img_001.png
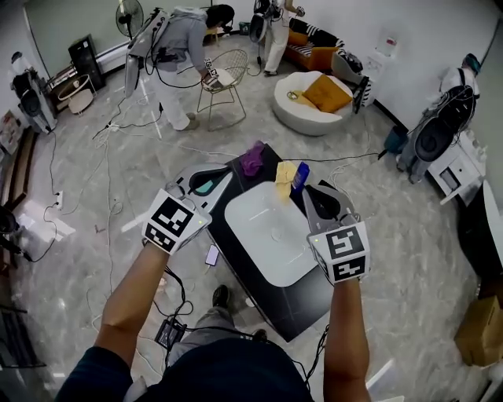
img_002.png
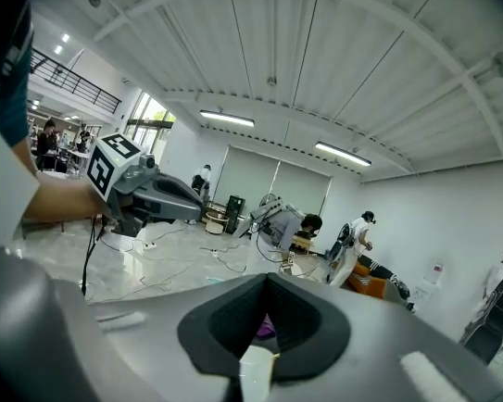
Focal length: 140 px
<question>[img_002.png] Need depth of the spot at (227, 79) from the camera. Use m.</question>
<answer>1.91 m</answer>
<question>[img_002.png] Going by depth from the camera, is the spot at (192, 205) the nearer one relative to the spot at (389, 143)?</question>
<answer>yes</answer>
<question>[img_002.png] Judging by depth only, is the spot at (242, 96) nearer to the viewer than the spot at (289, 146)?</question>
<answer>yes</answer>
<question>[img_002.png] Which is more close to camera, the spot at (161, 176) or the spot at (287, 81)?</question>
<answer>the spot at (161, 176)</answer>
